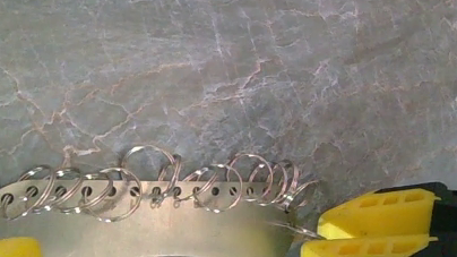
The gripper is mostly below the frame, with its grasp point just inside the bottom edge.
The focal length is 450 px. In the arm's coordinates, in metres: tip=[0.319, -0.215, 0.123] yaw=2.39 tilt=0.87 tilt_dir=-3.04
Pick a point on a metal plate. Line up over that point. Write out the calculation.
Metal plate: at (83, 247)
Going straight down, the gripper lands at: (95, 206)
Error right in the image ≈ -0.003 m
Error up in the image ≈ -0.015 m
Image right, in the arm's axes = (cos(yaw), sin(yaw)) = (cos(2.39), sin(2.39)) = (-0.731, 0.683)
Image up, in the arm's axes = (-sin(yaw), cos(yaw)) = (-0.683, -0.731)
Move = error right · image right + error up · image up = -0.003 · (-0.731, 0.683) + (-0.015) · (-0.683, -0.731) = (0.012, 0.009) m
Target = tip + move = (0.319, -0.215) + (0.012, 0.009) = (0.331, -0.206) m
Distance to move = √(0.012² + 0.009²) = 0.015 m
Already lined up (within 0.02 m)? 0.015 < 0.02, so yes
